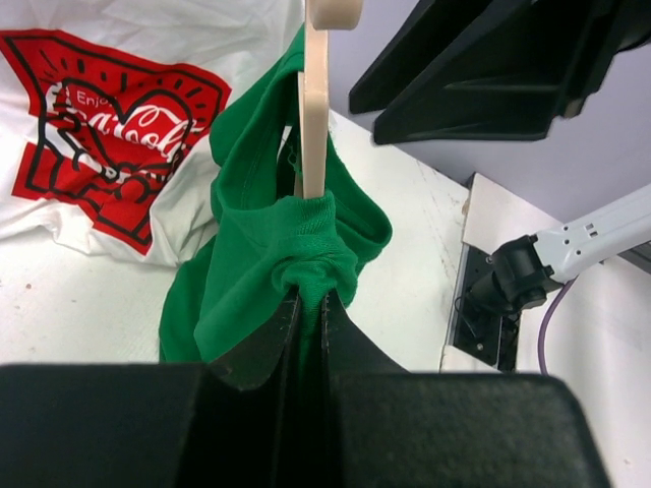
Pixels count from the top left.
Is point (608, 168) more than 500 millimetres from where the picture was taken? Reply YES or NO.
YES.

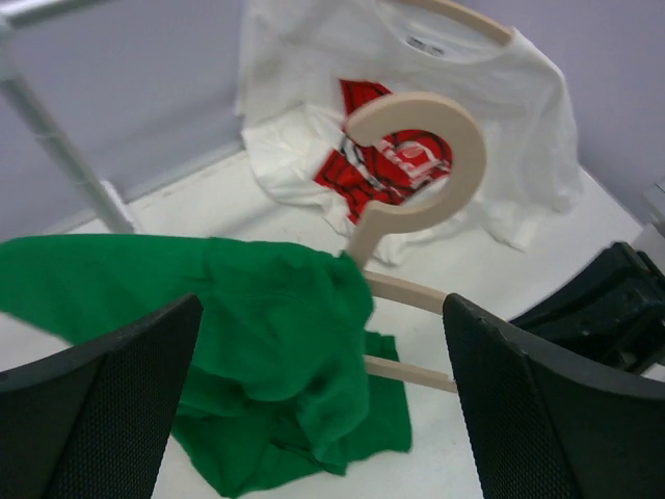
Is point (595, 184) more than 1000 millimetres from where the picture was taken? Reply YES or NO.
NO.

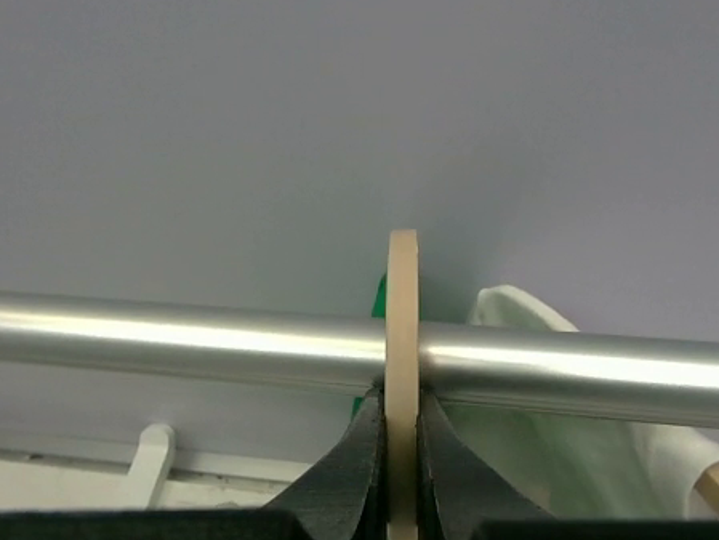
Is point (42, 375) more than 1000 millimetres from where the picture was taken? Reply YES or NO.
NO.

